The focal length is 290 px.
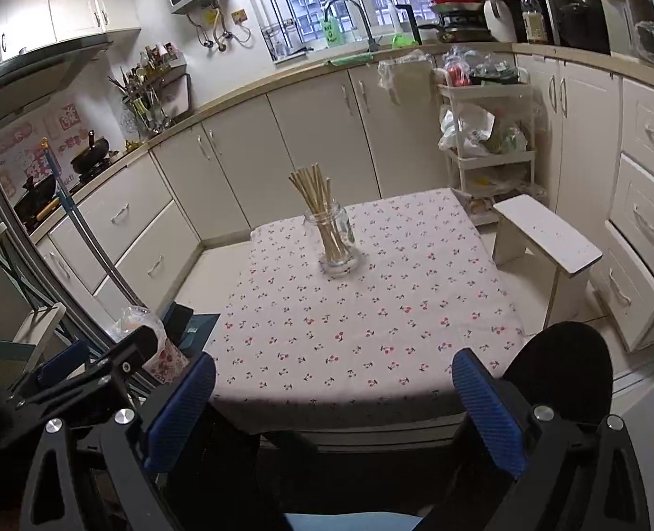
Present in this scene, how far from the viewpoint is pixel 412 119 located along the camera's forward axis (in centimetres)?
101.8

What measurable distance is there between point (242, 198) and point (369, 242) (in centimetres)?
103.5

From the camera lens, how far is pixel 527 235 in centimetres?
63.6

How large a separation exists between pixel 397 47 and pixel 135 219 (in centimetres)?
139.2

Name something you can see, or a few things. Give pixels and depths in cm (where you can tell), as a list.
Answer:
- white stool (548,240): 59.7 cm
- white trolley (490,144): 83.9 cm
- cherry-print cloth (360,320): 40.9 cm
- clear glass jar (334,240)

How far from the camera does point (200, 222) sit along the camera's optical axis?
153.6cm

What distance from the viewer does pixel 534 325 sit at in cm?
70.1

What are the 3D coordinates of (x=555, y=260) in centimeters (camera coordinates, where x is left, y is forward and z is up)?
(-55.3, 55.0, 1.6)

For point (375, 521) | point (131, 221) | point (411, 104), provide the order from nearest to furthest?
1. point (375, 521)
2. point (411, 104)
3. point (131, 221)

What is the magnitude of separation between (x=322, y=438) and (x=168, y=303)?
1003mm

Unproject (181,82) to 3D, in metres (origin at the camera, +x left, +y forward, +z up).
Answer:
(0.903, 1.375, 1.130)

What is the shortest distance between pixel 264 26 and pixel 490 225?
1.57 meters

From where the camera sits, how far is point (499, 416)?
2.84 inches

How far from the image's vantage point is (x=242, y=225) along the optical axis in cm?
150.7

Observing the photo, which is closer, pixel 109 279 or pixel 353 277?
pixel 353 277

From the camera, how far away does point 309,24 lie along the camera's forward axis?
1.21 meters

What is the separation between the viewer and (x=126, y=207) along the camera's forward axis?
44.11 inches

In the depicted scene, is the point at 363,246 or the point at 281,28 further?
the point at 281,28
